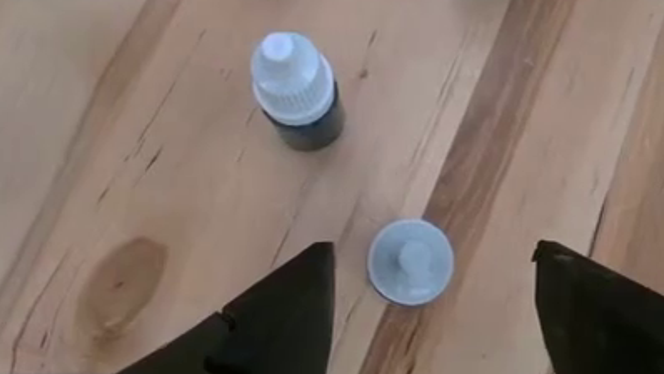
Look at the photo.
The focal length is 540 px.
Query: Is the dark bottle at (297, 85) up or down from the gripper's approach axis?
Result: up
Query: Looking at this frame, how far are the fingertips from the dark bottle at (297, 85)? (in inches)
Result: 1.8 inches
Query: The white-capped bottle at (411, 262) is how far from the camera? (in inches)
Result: 3.9 inches
